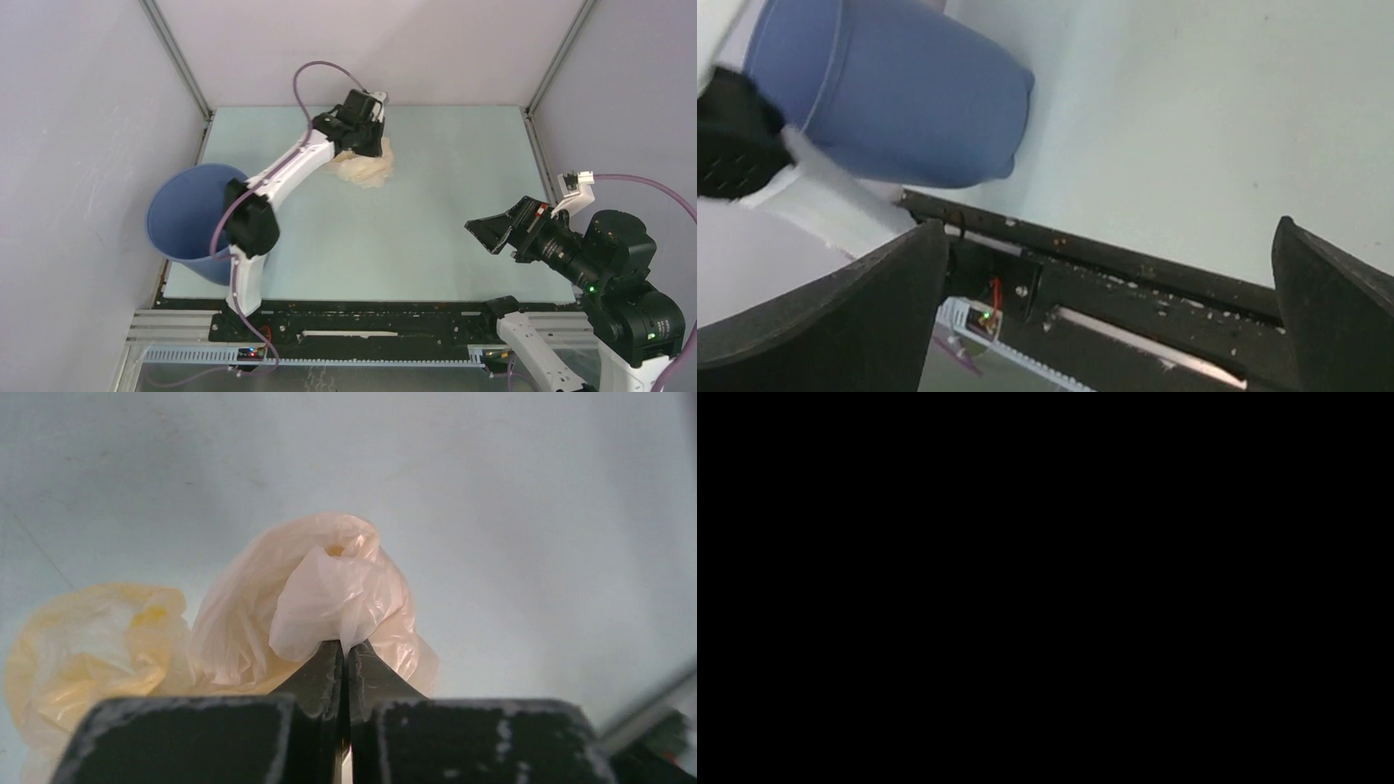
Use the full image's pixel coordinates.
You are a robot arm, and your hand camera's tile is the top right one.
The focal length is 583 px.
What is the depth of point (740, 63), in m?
0.784
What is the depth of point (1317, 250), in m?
0.122
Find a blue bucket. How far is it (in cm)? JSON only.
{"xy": [883, 88], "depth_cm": 56.9}
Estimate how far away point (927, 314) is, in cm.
13.7
